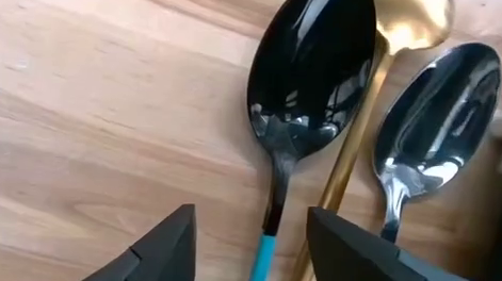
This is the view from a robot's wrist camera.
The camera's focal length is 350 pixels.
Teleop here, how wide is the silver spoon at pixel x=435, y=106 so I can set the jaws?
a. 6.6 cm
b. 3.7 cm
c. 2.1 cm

b.

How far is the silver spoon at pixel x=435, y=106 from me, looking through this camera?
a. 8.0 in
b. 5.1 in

b.

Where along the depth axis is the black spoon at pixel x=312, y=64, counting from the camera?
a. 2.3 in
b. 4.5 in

b.

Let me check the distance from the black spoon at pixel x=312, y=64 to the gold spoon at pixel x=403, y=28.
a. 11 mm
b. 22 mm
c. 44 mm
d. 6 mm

c.

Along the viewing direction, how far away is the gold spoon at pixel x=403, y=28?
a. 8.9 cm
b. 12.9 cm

b.

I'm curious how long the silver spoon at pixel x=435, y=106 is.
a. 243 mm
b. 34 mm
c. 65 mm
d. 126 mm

c.

